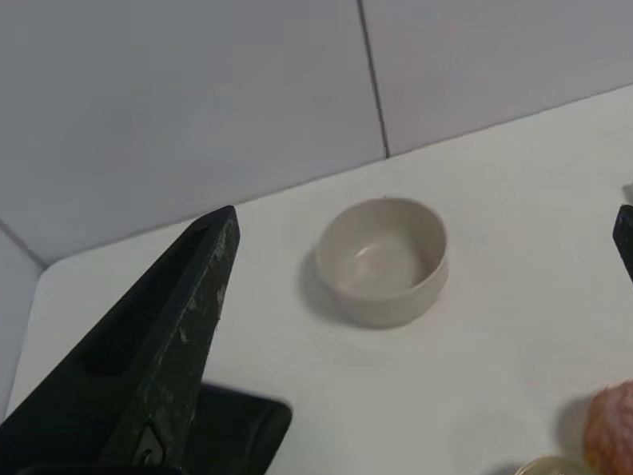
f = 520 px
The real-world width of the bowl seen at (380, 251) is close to 11.4 centimetres.
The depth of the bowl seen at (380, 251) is 49.2 centimetres.
